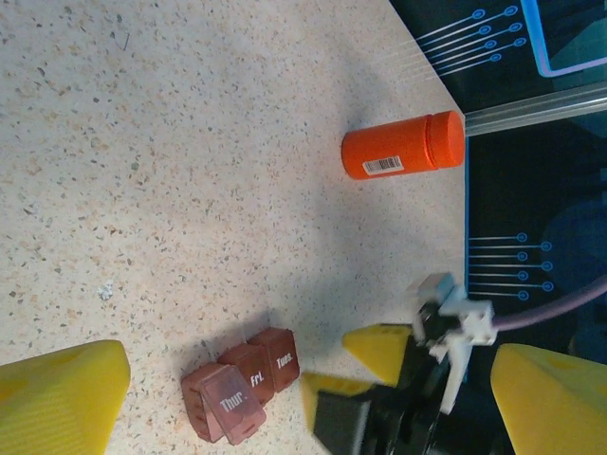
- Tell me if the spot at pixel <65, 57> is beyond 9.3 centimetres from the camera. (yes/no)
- Yes.
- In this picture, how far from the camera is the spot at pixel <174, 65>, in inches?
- 9.2 inches.
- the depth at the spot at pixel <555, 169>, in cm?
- 69.3 centimetres.
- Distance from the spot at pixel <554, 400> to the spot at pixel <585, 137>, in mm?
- 793 millimetres.
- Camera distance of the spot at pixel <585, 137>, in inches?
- 26.6 inches.
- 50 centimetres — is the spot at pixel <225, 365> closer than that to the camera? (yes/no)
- Yes.
